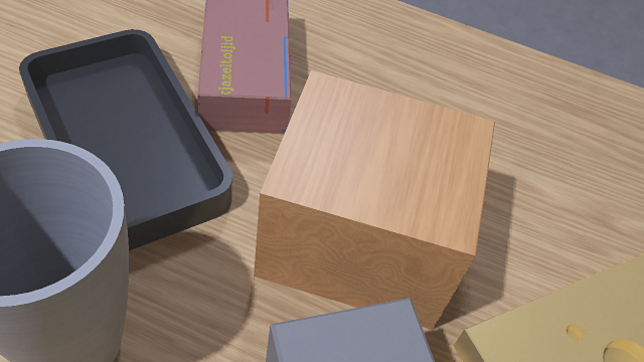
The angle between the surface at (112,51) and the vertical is 0°.
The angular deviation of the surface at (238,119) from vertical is 0°.
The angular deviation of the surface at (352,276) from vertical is 0°.
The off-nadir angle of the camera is 38°.
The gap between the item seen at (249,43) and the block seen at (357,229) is 0.7in.
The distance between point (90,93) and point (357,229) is 6.7in.
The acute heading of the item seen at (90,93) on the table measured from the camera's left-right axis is 61°.
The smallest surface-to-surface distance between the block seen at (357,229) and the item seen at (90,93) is 0.9in.
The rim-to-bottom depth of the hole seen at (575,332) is 0.2in.
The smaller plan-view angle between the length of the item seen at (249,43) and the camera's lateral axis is 87°.
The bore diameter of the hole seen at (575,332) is 0.3in.
